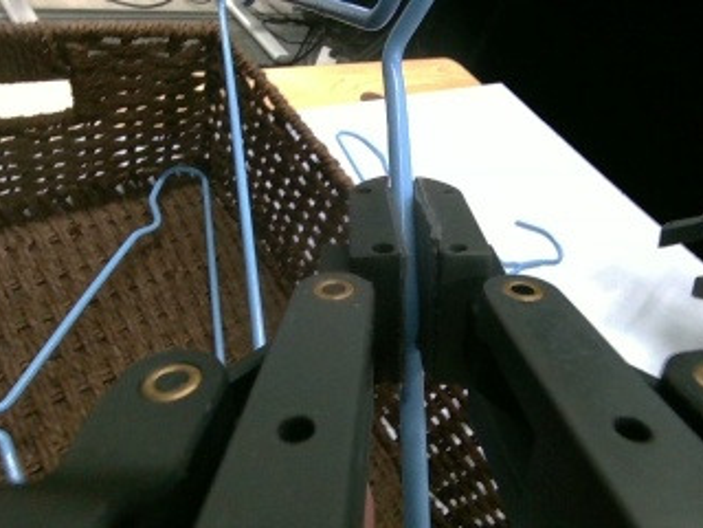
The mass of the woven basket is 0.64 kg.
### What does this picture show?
It shows a dark gripper grasping a blue wire hanger beside a brown woven basket and a white surface.

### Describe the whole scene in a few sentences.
A dark gripper holds a blue wire hanger between its jaws, over the edge of a brown woven basket. More blue wire pieces that look like hangers are in the basket, and others lie on a white surface to the right. Cables can be seen in the background at the top, and the upper right is very dark.

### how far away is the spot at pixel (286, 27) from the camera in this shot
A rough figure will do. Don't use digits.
Two thousand eighty-nine millimetres

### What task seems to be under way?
The gripper seems to be moving blue wire hangers into or out of a basket.

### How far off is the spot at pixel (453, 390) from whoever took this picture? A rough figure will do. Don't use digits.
Two hundred thirty-nine millimetres

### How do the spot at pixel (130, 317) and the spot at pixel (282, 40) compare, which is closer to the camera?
The spot at pixel (130, 317)

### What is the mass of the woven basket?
0.64 kg

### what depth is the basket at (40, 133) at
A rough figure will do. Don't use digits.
Two hundred eighty-three millimetres

